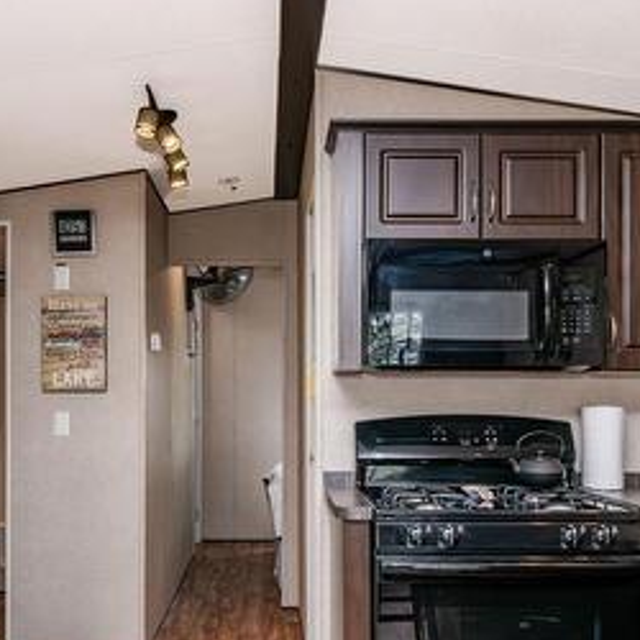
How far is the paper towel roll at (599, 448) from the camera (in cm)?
297.1
